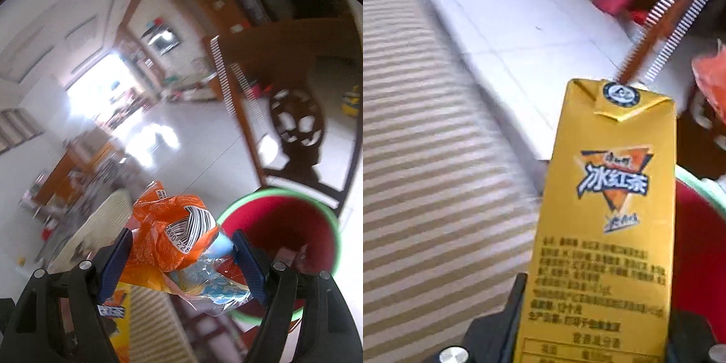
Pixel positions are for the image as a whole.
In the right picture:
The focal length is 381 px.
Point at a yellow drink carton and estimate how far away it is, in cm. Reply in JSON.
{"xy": [601, 244], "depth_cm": 9.4}
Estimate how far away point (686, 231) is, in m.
0.460
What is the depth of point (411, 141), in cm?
20.2
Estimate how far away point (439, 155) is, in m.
0.204
